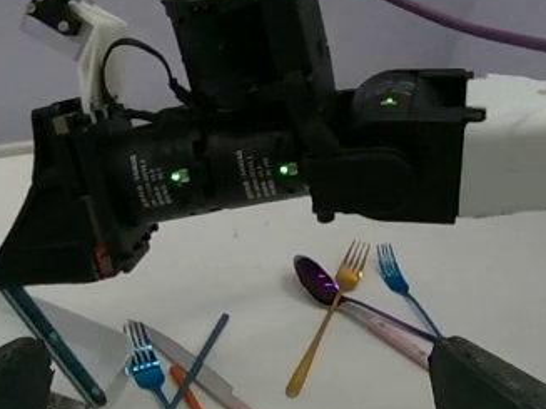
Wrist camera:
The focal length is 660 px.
> Distance, the surface at (523,316) to the surface at (229,151)?
About 47.4 centimetres.
> Report the depth value at the surface at (311,107).
About 32.5 centimetres.
> So which is further, the surface at (199,379) or the surface at (480,156)?
The surface at (199,379).
> Camera distance of the surface at (523,316)?
About 69.2 centimetres.
